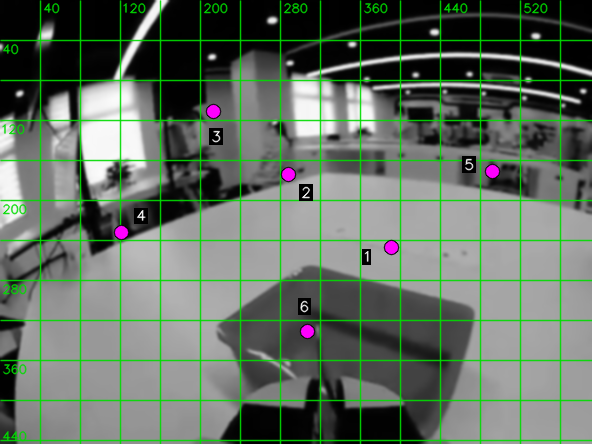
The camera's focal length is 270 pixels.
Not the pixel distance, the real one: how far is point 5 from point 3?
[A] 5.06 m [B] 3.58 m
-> A
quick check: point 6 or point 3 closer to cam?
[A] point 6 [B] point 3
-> A
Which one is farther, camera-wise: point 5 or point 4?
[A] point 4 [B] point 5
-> B
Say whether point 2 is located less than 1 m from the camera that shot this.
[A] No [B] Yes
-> A
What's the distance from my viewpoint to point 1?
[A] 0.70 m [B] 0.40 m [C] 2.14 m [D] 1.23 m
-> B
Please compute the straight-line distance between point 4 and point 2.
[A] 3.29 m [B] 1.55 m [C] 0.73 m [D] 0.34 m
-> B
